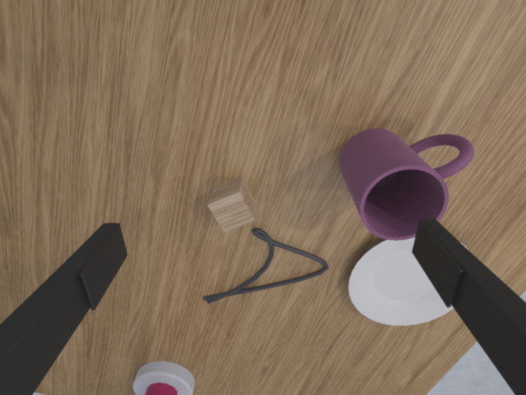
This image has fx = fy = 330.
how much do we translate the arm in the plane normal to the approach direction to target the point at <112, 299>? 20.3 cm left; 25.7 cm down
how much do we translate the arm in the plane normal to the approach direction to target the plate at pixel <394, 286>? 15.9 cm right; 21.9 cm down
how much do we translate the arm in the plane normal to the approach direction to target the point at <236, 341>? 4.2 cm left; 33.2 cm down
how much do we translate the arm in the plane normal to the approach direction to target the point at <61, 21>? 17.5 cm left; 6.7 cm up
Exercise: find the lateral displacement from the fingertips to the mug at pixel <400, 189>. 12.9 cm right
